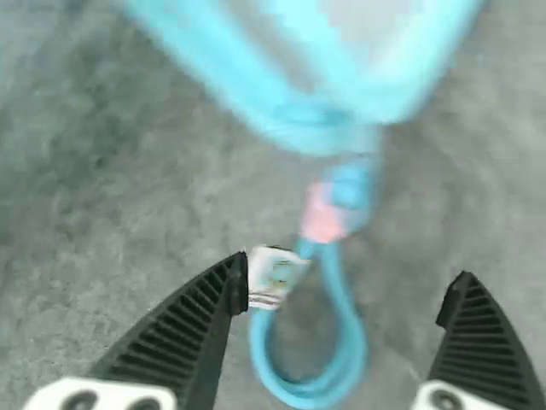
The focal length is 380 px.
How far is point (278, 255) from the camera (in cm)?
17.3
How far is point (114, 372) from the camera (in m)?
0.079
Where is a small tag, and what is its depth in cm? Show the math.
Position in the image: (275, 269)
Opposite edges: (270, 309), (281, 249)
Size in the image = sqrt((281 - 270)^2 + (309 - 249)^2) = 61 px
Physical size: about 2.7 cm
Depth = focal length * physical size / size in the image = 380 * 2.7 / 61 = 16.8 cm
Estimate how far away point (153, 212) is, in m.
0.167
